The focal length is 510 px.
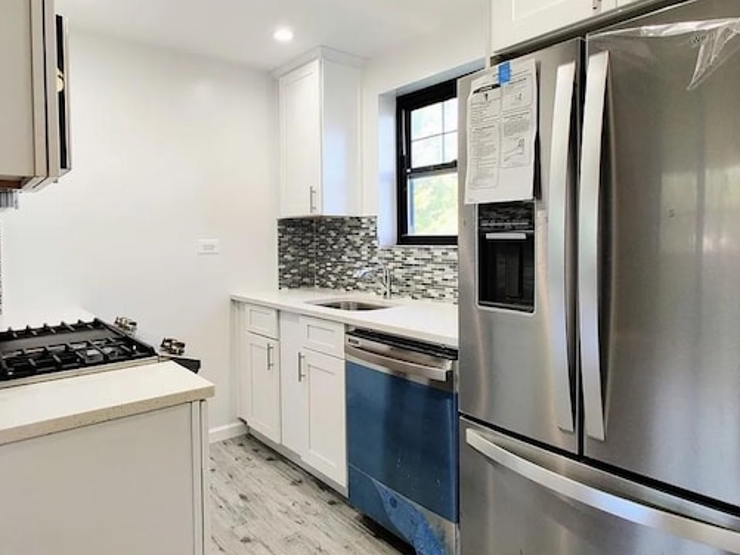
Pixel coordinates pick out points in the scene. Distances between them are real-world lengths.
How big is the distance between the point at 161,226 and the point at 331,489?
1811 millimetres

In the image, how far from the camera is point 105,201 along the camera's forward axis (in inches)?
110

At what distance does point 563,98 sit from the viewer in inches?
52.3

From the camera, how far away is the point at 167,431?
1213 mm

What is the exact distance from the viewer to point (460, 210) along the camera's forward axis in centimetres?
165

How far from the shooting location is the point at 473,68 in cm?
269

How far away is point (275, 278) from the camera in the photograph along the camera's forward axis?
3.55 m

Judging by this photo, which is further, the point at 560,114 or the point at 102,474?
the point at 560,114

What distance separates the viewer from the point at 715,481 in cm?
113

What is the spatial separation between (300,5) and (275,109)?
3.63 feet

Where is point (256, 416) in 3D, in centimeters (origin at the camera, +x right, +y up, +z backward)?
(-72, -87, -314)

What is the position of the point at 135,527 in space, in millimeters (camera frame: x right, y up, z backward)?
(-555, -591, -1167)

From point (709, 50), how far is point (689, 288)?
0.50 metres

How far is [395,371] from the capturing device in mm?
2079

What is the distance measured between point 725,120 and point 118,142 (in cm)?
282

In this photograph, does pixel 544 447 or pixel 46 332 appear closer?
pixel 544 447

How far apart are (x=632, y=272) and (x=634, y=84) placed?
43 centimetres

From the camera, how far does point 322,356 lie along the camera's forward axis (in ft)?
8.36

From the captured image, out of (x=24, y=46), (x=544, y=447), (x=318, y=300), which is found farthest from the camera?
(x=318, y=300)

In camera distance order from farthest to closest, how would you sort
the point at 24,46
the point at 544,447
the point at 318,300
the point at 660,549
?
1. the point at 318,300
2. the point at 544,447
3. the point at 660,549
4. the point at 24,46

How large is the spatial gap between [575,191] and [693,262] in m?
0.31

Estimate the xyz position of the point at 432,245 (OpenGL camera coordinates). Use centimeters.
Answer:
(35, 18, -293)

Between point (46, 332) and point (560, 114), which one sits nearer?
point (560, 114)
